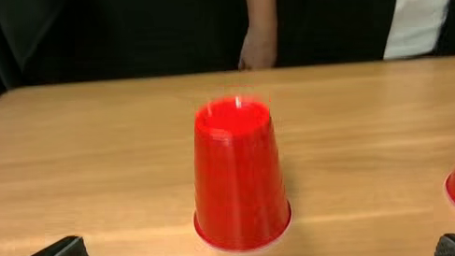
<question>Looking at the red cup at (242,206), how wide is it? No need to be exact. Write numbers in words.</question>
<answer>seven centimetres</answer>
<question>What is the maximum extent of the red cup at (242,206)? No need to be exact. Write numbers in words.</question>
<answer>thirteen centimetres</answer>
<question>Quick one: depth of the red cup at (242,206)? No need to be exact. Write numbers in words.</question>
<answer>thirty centimetres</answer>
